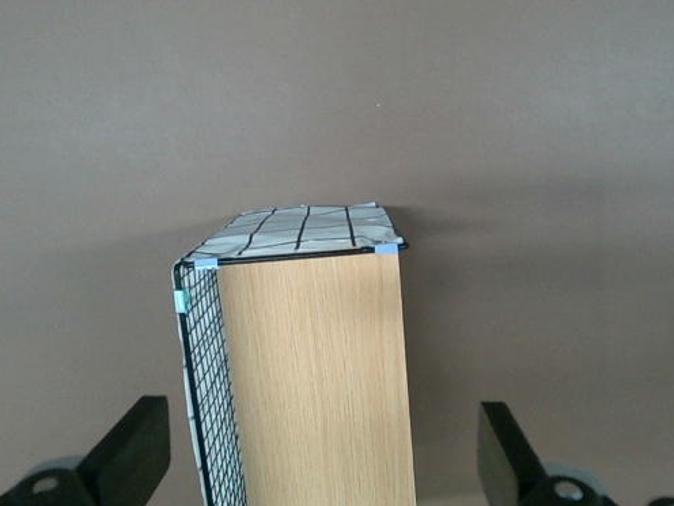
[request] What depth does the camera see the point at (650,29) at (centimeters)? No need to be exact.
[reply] 53 cm
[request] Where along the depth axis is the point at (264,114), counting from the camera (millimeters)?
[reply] 553 mm
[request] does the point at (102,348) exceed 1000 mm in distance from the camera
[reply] Nope
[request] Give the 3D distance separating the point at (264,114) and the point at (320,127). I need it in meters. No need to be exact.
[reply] 0.06 m
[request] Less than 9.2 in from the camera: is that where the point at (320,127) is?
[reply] Nope
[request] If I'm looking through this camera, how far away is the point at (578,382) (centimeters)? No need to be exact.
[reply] 61 cm
